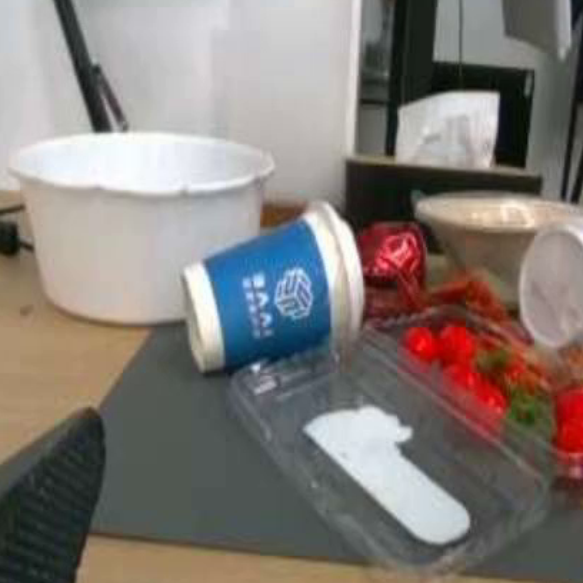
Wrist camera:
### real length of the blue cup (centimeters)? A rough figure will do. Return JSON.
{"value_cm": 12}

